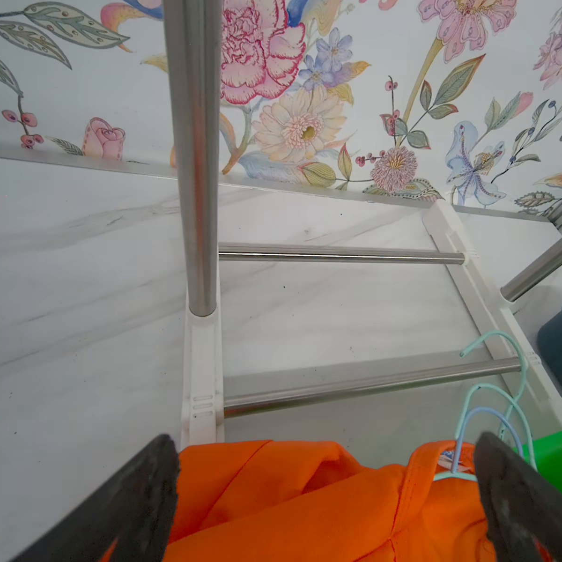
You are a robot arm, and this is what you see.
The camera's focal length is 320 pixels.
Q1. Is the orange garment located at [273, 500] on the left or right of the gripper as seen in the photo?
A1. Left

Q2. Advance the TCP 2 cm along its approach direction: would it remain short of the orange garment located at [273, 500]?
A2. Yes

